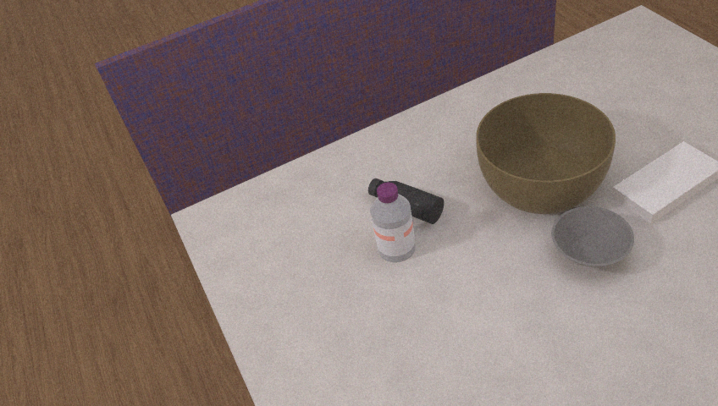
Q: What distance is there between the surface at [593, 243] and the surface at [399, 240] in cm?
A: 29.2 centimetres
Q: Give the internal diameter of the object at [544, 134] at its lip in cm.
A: 20.4 centimetres
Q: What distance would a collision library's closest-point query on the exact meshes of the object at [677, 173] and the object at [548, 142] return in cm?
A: 1.9 centimetres
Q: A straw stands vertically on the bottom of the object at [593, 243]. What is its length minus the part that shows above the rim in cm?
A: 3.3 centimetres
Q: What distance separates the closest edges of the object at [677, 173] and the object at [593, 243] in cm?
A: 5.1 centimetres
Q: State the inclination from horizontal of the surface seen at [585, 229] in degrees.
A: 46 deg
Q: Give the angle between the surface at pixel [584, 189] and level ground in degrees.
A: 84 deg
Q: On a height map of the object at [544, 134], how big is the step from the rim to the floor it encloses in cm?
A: 9.4 centimetres
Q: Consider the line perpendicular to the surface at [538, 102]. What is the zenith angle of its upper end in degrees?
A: 88 deg
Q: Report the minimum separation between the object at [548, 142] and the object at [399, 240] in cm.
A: 13.8 centimetres
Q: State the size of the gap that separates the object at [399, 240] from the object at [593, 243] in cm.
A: 20.4 centimetres
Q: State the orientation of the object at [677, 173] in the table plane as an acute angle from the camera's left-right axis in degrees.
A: 33 deg
